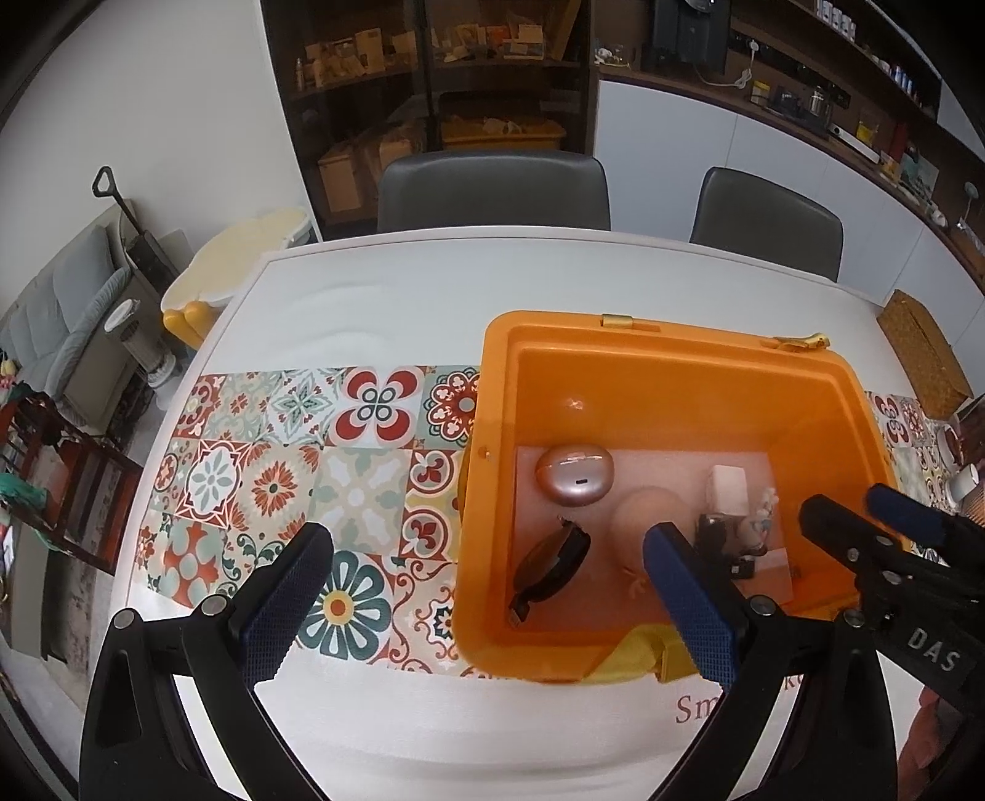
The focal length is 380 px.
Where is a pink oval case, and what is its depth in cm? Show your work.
Position in the image: (574, 476)
Endpoints: (535, 476), (614, 476)
Apparent size = 614 - 535 = 79 px
Actual size ~ 6.2 cm
Distance = focal length * actual size / apparent size = 380 * 6.2 / 79 = 29.8 cm
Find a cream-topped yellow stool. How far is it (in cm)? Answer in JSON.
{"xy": [241, 259], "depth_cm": 104.5}
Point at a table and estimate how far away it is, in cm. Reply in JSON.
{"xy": [394, 290], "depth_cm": 47.1}
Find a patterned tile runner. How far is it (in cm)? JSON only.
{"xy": [296, 487], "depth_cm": 32.3}
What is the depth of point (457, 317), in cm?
43.4
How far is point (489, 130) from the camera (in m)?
0.894
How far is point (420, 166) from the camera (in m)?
0.502
